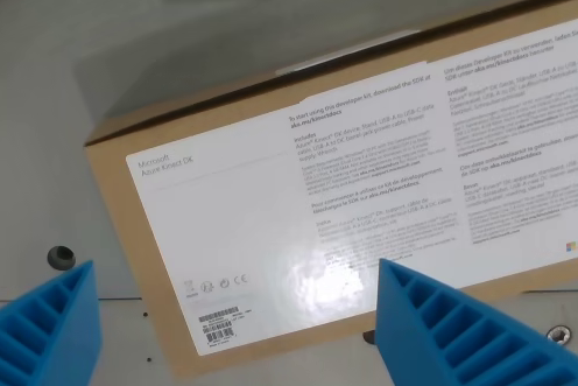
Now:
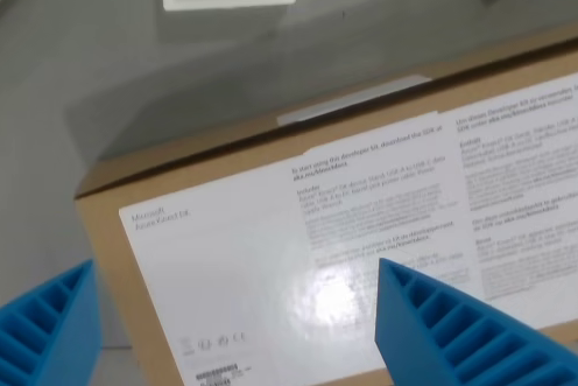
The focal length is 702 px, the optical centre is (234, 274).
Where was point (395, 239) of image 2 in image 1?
[387, 185]
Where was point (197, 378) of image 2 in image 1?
[200, 320]
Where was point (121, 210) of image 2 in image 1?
[128, 157]
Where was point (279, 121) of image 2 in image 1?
[277, 73]
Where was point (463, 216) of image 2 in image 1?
[451, 162]
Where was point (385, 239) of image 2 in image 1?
[377, 185]
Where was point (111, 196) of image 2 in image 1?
[118, 143]
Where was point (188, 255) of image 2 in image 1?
[191, 201]
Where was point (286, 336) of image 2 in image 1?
[284, 280]
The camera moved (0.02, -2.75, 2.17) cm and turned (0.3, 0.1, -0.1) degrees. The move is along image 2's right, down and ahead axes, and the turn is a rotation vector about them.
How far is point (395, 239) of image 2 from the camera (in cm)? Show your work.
Match in image 1: (387, 185)
Lens distortion: small
Corrected for the turn = (387, 185) rotated by (-0.3, -0.1, 0.1) degrees = (386, 189)
Parallax in y = 189 - 239 = -50 px
Pixels from centre = 189 - 274 = -85 px
Depth = (focal length * move down - pixels from centre * move ahead) / parallax = (702 * (-2.75) - (-85) * 2.17) / (-50) = (-1930.5 - (-184.45)) / (-50) = -1746.05 / (-50) = 34.9 cm
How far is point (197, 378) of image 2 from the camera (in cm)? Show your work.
Match in image 1: (200, 320)
Lens distortion: small
Corrected for the turn = (200, 320) rotated by (-0.3, -0.1, 0.1) degrees = (199, 324)
Parallax in y = 324 - 378 = -54 px
Pixels from centre = 324 - 274 = 50 px
Depth = (focal length * move down - pixels from centre * move ahead) / parallax = (702 * (-2.75) - 50 * 2.17) / (-54) = (-1930.5 - 108.5) / (-54) = -2039 / (-54) = 37.8 cm
